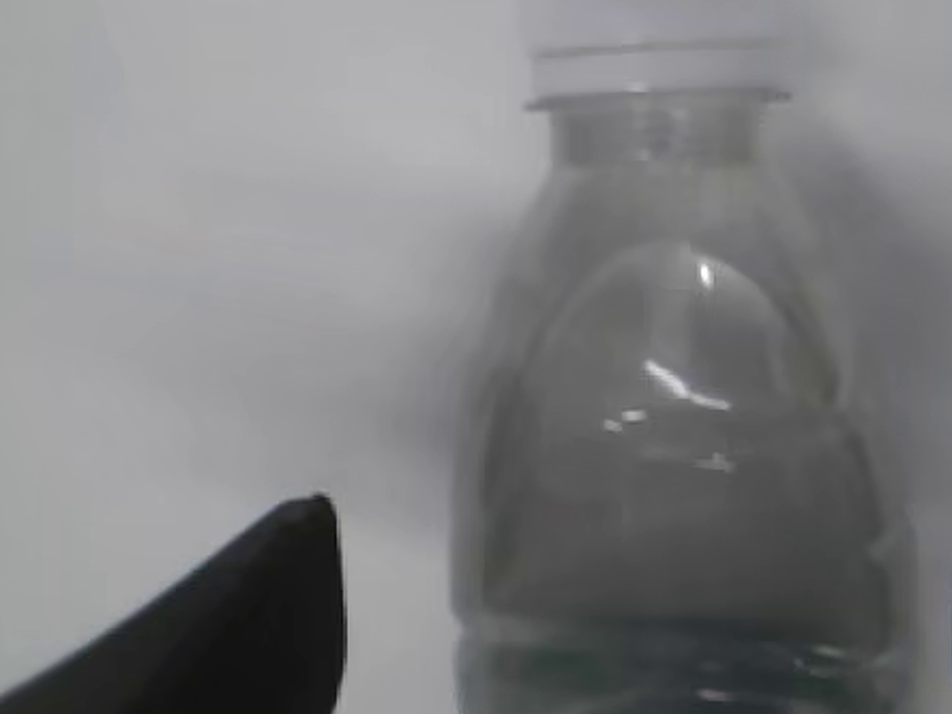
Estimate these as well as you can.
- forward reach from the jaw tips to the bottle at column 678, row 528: 1.2 in
